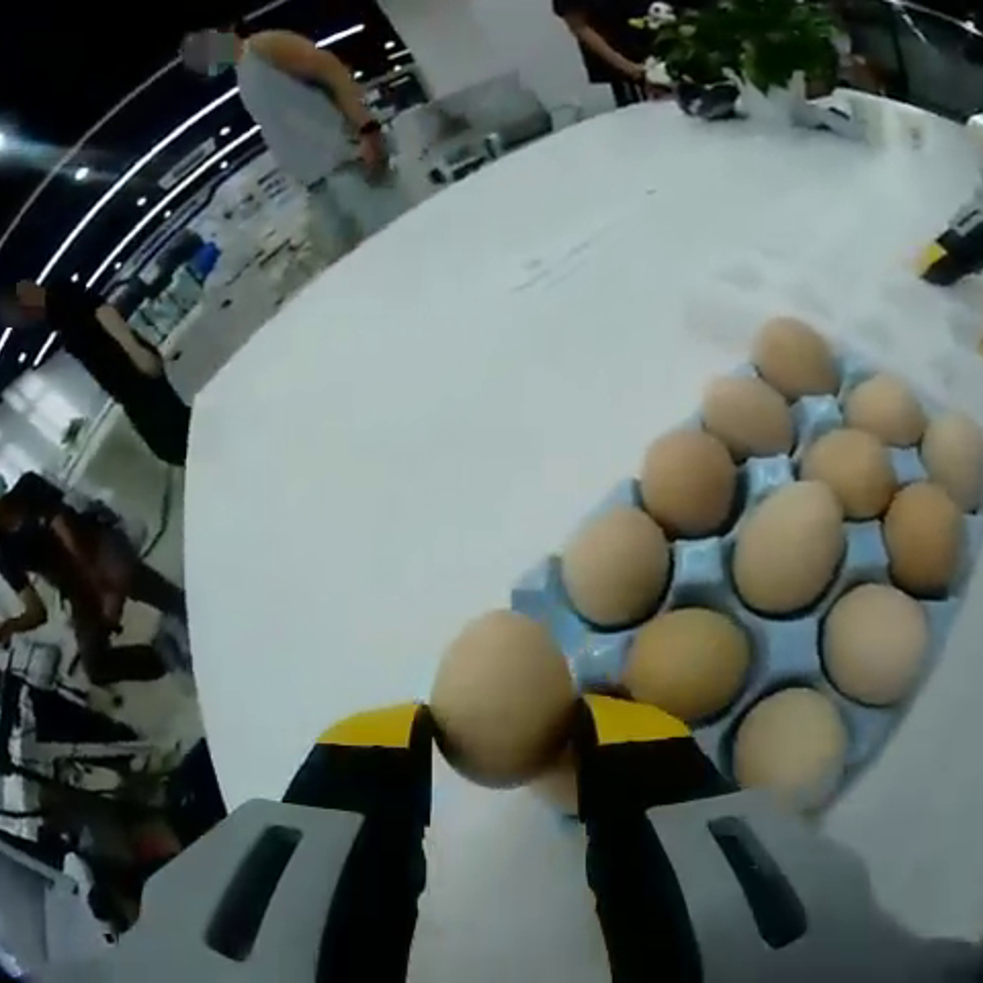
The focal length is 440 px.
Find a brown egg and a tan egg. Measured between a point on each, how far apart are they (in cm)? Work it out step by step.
Brown egg: pixel (617, 558), depth ~ 14.8 cm
Tan egg: pixel (504, 691), depth ~ 9.6 cm
Difference in the image plane ~ 4.8 cm
Depth difference = 14.8 - 9.6 = 5.2 cm
Total distance = sqrt(difference in the image plane**2 + depth difference**2) = sqrt(4.8**2 + 5.2**2) = 7.1 cm
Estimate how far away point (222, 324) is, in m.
1.962
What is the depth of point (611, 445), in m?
0.238
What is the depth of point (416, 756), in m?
0.083
